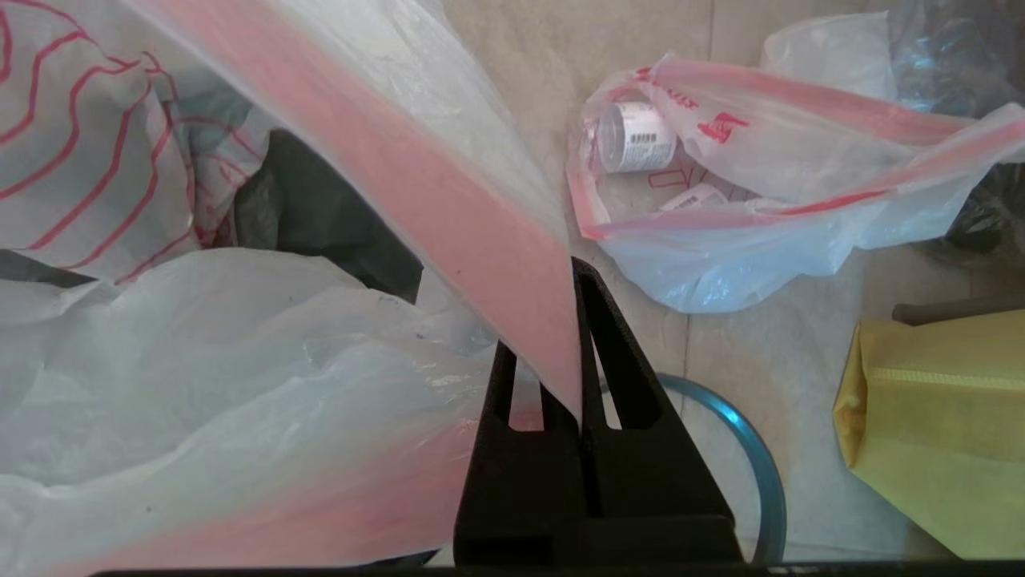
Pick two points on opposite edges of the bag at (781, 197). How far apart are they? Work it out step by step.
Real span ≈ 29.5 cm
Endpoints: (566, 167), (949, 222)
Span in pixels = √((949 − 566)² + (222 − 167)²) = 387 px
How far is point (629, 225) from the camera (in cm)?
41.7
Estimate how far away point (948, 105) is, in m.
0.467
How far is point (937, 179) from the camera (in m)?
0.274
